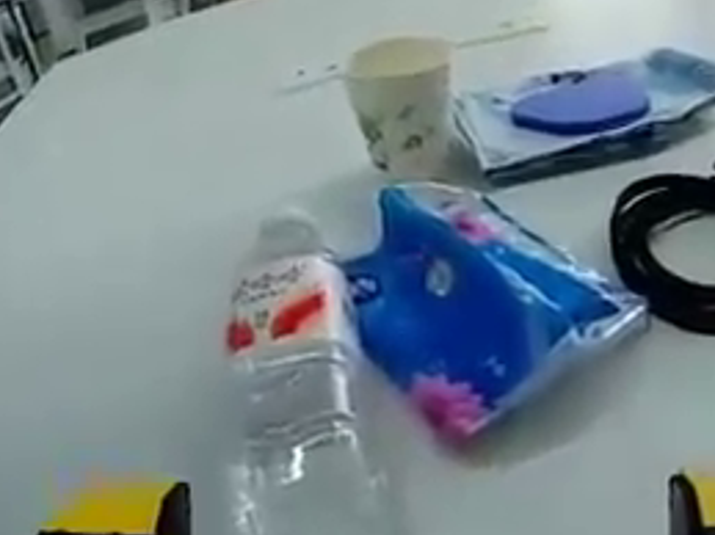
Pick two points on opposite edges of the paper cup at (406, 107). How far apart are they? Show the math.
Actual size ≈ 5.6 cm
Edges: (354, 107), (448, 107)
Size in the image = 448 - 354 = 94 px
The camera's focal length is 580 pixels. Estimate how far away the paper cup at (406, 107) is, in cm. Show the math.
Depth = focal length * actual size / size in the image = 580 * 5.6 / 94 = 34.6 cm
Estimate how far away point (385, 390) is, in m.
0.25
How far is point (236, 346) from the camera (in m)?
0.21
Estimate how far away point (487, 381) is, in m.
0.22
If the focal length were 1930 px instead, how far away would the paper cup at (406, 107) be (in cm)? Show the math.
Depth = focal length * actual size / size in the image = 1930 * 5.6 / 94 = 115.0 cm
